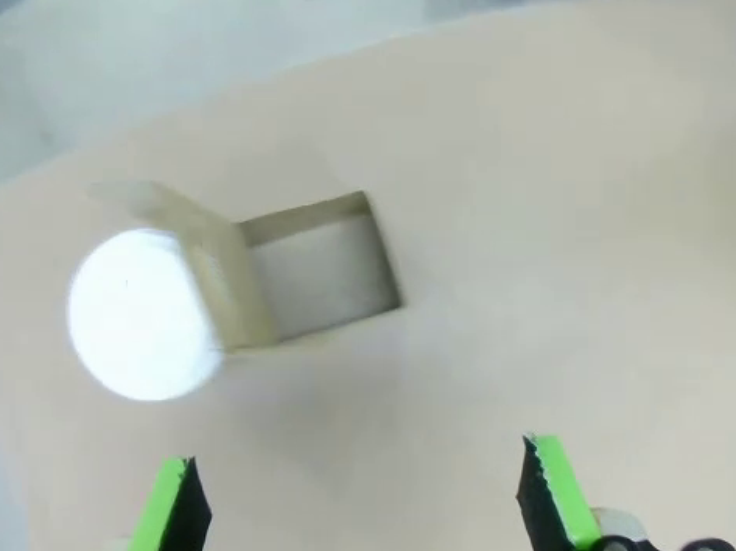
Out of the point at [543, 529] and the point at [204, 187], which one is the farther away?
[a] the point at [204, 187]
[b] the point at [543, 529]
a
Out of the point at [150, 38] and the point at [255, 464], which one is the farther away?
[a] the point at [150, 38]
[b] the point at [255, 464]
a
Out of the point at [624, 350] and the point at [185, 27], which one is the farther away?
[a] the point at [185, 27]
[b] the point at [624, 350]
a
